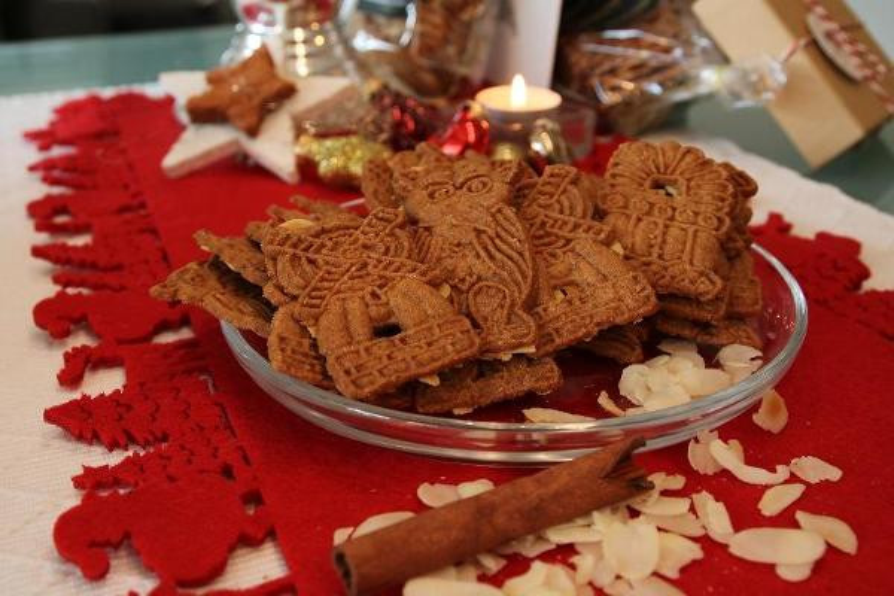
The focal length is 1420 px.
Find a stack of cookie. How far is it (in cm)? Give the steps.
Pixel: (483, 273)
Opposite edges: (157, 295), (747, 242)
Span in the image = √((747 - 157)² + (295 - 242)²) = 592 px
Physical span ≈ 19.7 cm
Distance = focal length × physical span / span in the image = 1420 × 19.7 / 592 = 47.3 cm
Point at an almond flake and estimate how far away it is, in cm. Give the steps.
Pixel: (778, 546)
Opposite edges: (729, 544), (824, 547)
Span in the image = √((824 - 729)² + (547 - 544)²) = 95 px
Physical span ≈ 2.8 cm
Distance = focal length × physical span / span in the image = 1420 × 2.8 / 95 = 41.9 cm
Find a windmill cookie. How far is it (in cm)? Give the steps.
Pixel: (477, 248)
Opposite edges: (446, 163), (516, 350)
Span in the image = √((516 - 446)² + (350 - 163)²) = 200 px
Physical span ≈ 6.7 cm
Distance = focal length × physical span / span in the image = 1420 × 6.7 / 200 = 47.6 cm
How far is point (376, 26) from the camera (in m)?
0.79
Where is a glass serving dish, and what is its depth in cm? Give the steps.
Pixel: (574, 397)
Opposite edges: (261, 388), (793, 361)
Span in the image = √((793 - 261)² + (388 - 361)²) = 533 px
Physical span ≈ 16.5 cm
Distance = focal length × physical span / span in the image = 1420 × 16.5 / 533 = 44.0 cm
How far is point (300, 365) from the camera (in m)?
0.44
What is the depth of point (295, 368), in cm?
43.7
